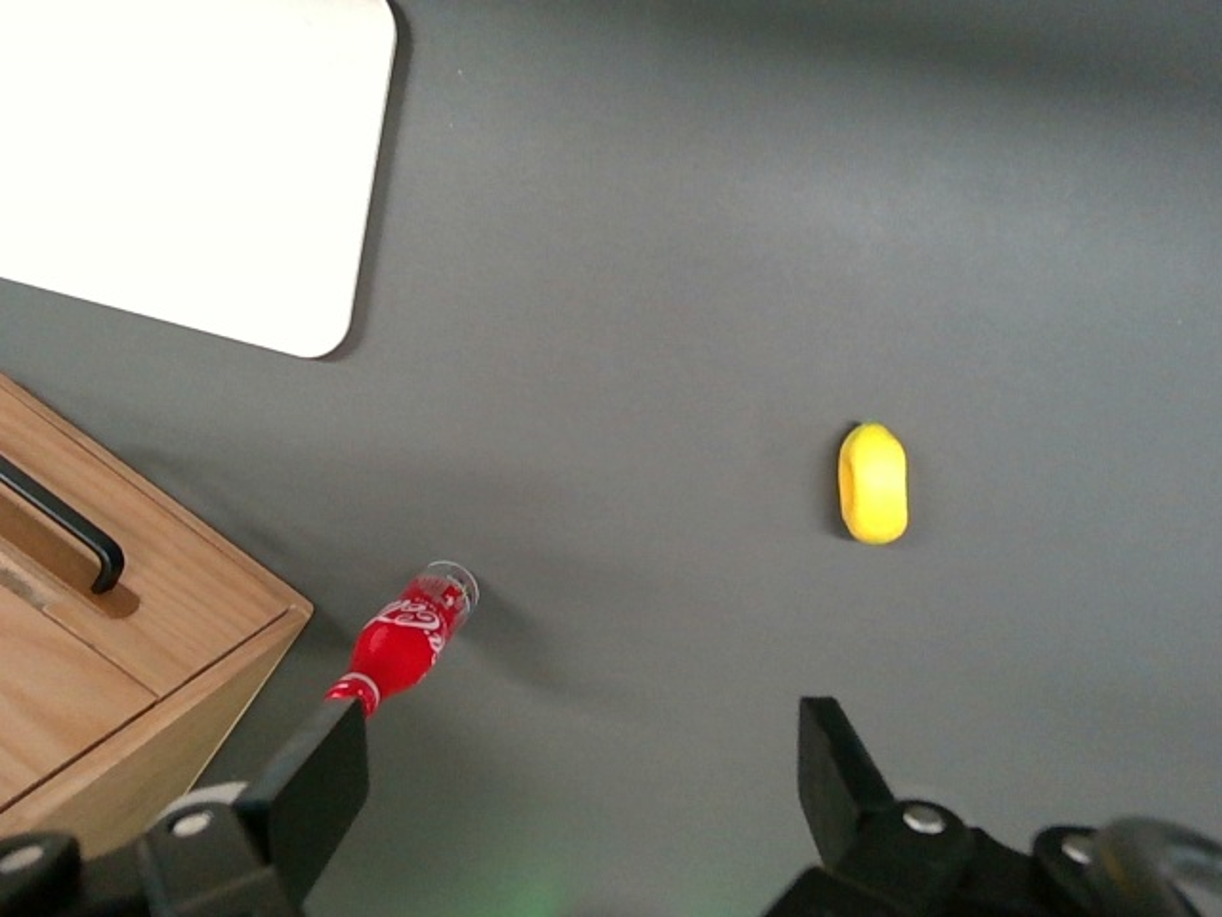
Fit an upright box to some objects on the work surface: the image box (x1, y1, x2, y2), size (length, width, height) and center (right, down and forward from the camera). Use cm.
yellow oval object: [838, 422, 909, 544]; [8.0, 4.0, 5.6]; [18.0, 1.4, 51.6] cm

